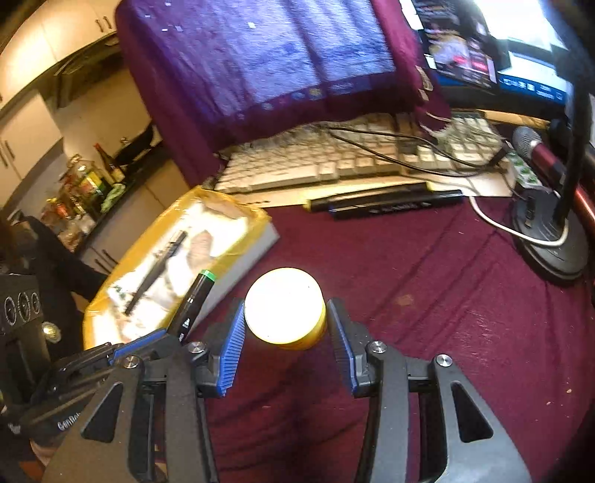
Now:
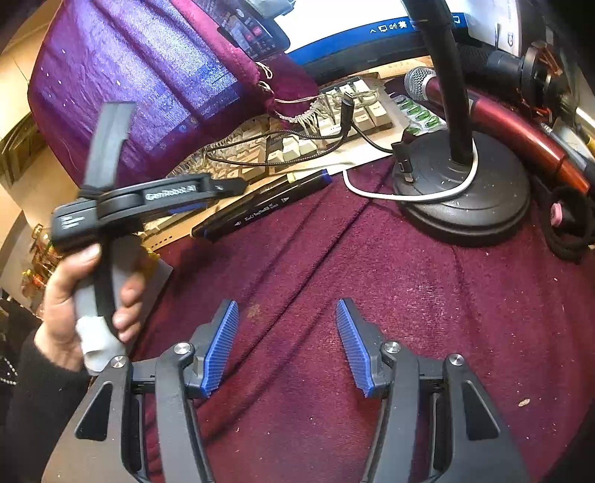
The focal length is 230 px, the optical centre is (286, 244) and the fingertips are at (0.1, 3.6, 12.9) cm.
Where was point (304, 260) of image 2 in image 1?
[447, 265]
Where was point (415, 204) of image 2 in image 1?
[531, 244]
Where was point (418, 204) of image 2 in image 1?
[533, 244]
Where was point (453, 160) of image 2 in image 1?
[553, 220]
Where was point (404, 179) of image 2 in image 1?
[524, 222]
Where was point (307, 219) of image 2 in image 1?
[446, 229]
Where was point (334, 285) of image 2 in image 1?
[475, 292]
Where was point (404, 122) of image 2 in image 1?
[513, 171]
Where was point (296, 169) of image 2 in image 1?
[431, 179]
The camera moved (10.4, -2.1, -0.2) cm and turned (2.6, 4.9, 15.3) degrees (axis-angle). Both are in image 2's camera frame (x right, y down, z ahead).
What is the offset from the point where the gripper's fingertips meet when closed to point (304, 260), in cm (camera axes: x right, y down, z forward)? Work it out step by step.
Match in image 1: (447, 265)
Lens distortion: too large to triangulate
Depth ≈ 16.1 cm
Right of the camera = (x - centre x) * depth / focal length = (304 - 286) * 16.1 / 230 = 1.3 cm
Down from the camera = (y - centre y) * depth / focal length = (260 - 244) * 16.1 / 230 = 1.1 cm
From the fingertips = (right, down, depth) - fingertips = (1.3, 1.1, 16.1) - (0.1, 3.6, 12.9) = (1.2, -2.5, 3.2) cm
Would closing now pinch that exact spot? no
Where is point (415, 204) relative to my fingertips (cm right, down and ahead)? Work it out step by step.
Match in image 1: (531, 244)
Lens distortion: too large to triangulate
Depth ≈ 12.2 cm
Right of the camera ≈ 7.8 cm
Down from the camera ≈ -2.4 cm
From the fingertips = (right, down, depth) - fingertips = (7.8, -2.4, 12.2) - (0.1, 3.6, 12.9) = (7.7, -6.0, -0.7) cm
Would closing now pinch that exact spot? no
